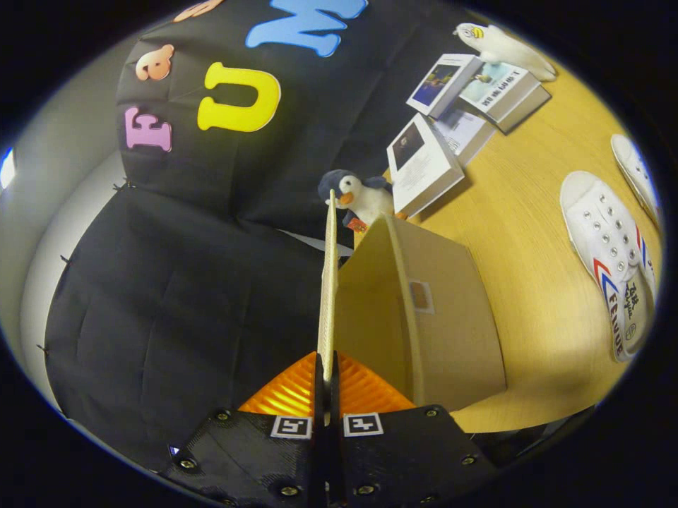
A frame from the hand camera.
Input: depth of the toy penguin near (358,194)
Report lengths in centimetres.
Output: roughly 52.4 cm
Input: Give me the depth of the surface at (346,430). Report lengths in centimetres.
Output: roughly 5.6 cm
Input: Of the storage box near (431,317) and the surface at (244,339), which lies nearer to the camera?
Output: the storage box near (431,317)
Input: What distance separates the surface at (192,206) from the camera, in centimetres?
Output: roughly 100.1 cm
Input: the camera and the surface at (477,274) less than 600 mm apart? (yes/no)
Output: yes
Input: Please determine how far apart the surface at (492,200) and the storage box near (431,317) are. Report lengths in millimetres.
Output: roughly 260 mm
